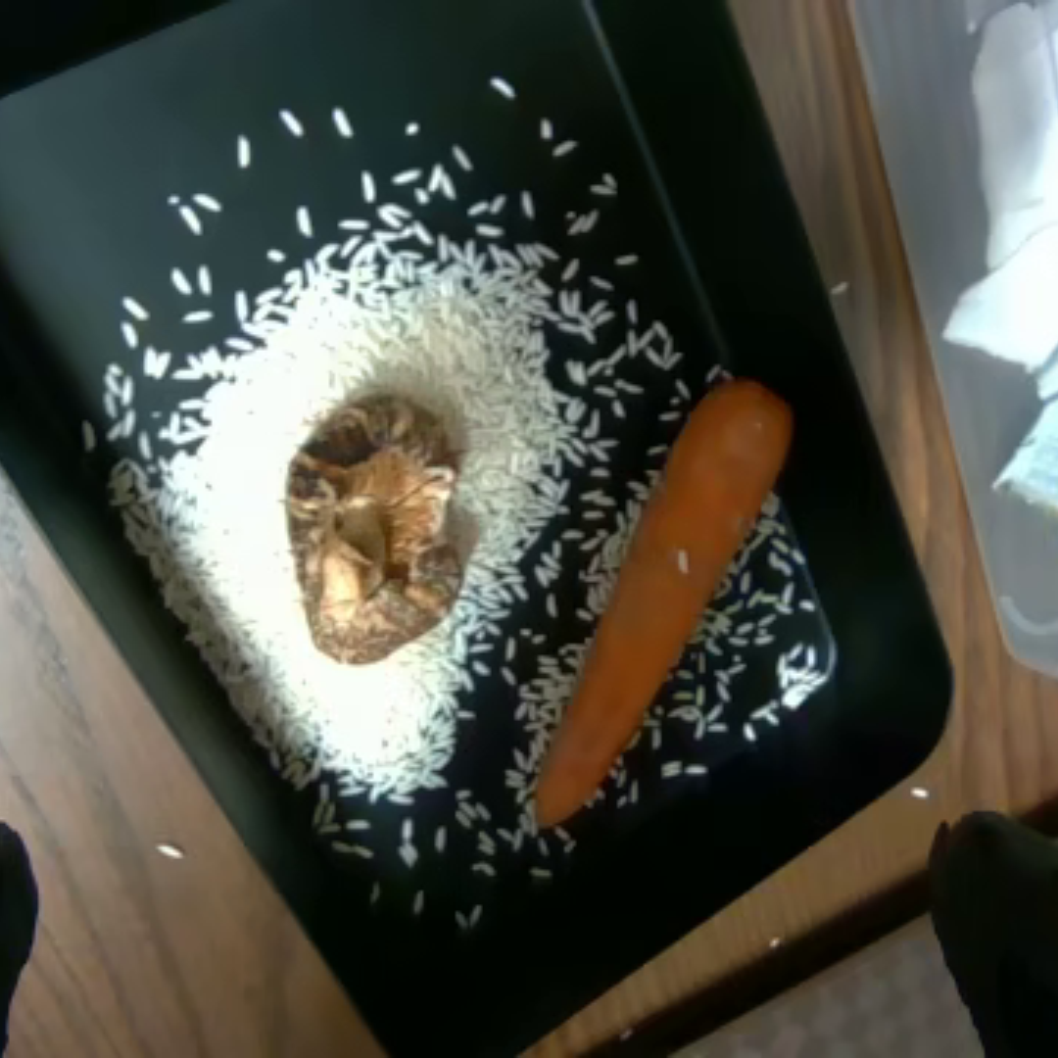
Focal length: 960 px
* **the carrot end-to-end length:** 13.5cm
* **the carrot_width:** 2.4cm
